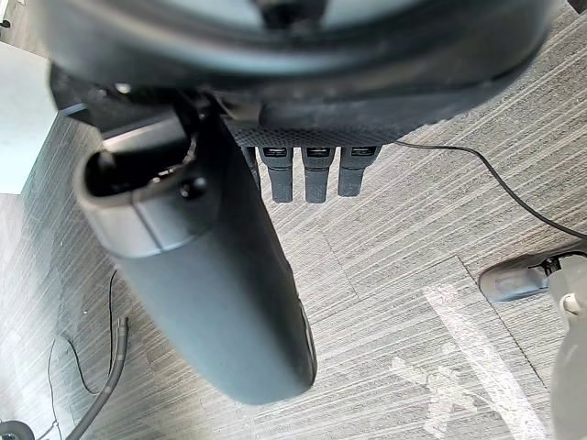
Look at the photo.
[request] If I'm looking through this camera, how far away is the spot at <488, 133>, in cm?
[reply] Approximately 55.3cm
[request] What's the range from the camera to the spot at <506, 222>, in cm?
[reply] Approximately 54.0cm
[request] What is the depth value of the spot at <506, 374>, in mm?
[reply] Approximately 538mm
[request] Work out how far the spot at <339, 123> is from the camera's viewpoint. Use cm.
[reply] Approximately 6.4cm
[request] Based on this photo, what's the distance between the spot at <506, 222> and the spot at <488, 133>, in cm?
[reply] Approximately 18.2cm
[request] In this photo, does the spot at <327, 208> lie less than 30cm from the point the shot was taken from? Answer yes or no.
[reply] No
